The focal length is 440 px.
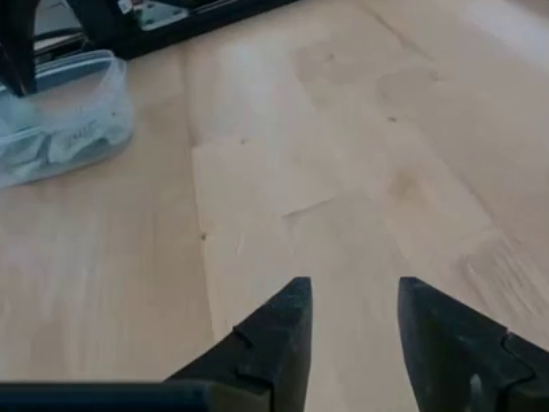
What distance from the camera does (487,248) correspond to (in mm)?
189

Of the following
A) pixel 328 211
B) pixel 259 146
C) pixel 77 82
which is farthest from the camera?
pixel 77 82

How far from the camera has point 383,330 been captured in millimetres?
177

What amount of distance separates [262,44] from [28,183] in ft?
0.761

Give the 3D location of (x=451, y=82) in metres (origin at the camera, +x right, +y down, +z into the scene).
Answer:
(0.120, -0.084, 0.288)

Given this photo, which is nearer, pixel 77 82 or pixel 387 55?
pixel 387 55

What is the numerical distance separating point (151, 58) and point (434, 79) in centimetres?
30.2

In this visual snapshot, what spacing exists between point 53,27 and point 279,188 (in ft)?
1.398

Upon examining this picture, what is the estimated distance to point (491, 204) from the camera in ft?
0.675

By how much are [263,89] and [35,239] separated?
0.196m

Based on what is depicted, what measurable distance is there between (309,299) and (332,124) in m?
0.216

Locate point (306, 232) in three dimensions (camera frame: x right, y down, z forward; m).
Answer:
(0.017, 0.014, 0.228)

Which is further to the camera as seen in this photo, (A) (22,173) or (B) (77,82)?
(B) (77,82)

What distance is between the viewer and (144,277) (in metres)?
0.239

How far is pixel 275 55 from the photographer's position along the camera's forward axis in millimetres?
392

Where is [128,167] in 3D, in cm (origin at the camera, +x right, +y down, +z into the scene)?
(-10.5, -2.8, 32.6)

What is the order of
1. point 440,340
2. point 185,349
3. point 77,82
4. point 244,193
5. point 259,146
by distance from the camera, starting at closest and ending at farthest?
1. point 440,340
2. point 185,349
3. point 244,193
4. point 259,146
5. point 77,82

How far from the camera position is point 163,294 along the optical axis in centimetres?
22.7

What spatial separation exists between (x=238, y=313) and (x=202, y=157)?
13.6cm

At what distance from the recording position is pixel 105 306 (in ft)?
0.763

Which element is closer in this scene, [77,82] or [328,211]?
[328,211]

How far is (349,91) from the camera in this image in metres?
0.315

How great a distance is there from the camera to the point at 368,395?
0.160 meters
